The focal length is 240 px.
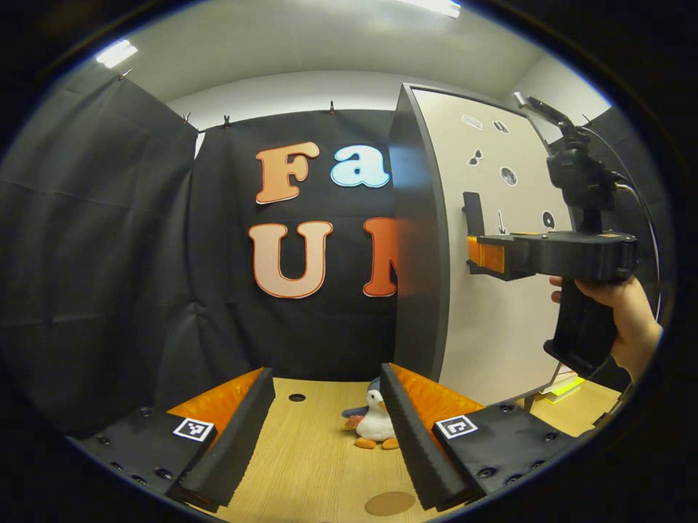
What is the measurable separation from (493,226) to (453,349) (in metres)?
0.265

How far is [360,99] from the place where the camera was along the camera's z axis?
93.4 centimetres

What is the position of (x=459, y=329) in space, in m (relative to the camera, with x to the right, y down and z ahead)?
(0.201, 0.135, 0.366)

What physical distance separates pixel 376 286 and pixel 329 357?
35.7 cm

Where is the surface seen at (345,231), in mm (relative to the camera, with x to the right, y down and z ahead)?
(-14, -126, 850)

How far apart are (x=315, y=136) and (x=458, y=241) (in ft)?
2.832

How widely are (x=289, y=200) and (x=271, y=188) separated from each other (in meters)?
0.103

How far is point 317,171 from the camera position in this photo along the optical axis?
2.879 feet

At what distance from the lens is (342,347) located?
820mm

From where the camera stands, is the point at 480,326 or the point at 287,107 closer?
the point at 480,326

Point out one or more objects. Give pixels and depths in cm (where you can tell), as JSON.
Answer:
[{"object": "dark vertical handle", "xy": [472, 210], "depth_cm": 34.4}, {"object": "wooden table", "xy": [312, 465]}, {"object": "white cabinet door", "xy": [494, 290], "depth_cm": 36.8}, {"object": "round brown coaster", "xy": [390, 503]}, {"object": "small plush penguin", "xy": [375, 425], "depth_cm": 41.1}]

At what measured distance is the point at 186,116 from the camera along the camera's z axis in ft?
2.705

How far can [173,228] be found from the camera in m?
0.711

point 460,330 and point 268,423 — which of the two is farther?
point 268,423

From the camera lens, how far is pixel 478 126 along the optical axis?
1.267 feet

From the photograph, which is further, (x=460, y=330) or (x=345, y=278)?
(x=345, y=278)

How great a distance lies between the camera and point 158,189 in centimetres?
62.6

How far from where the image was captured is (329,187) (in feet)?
2.850
